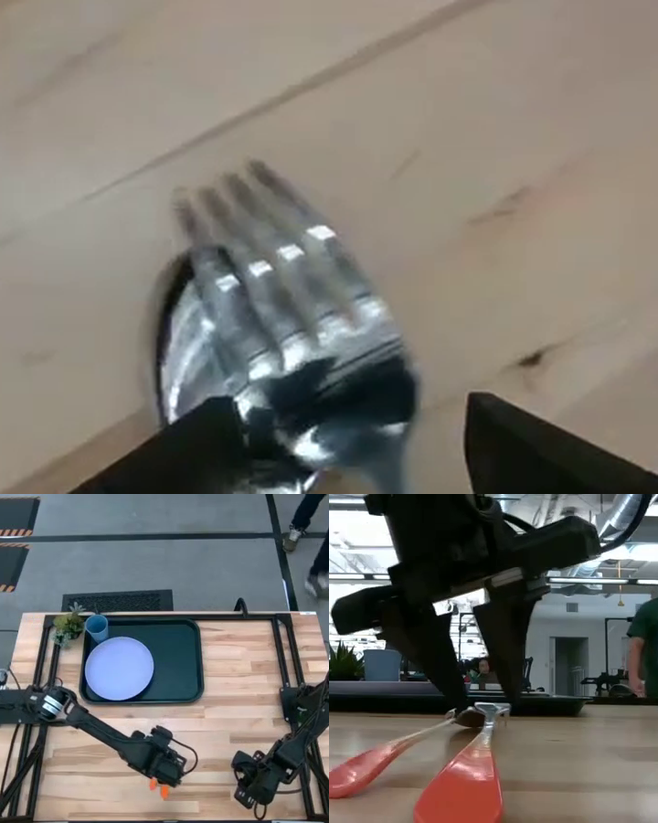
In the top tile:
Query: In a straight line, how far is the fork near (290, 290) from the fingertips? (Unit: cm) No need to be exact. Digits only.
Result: 3
